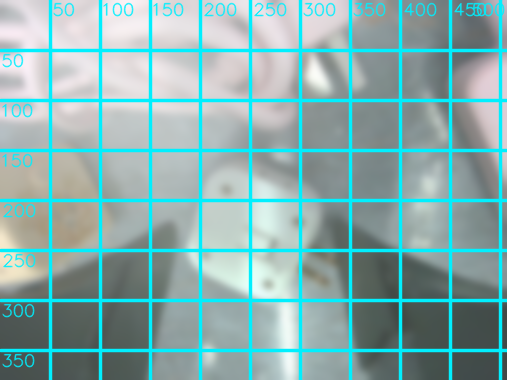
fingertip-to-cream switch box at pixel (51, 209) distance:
10 cm
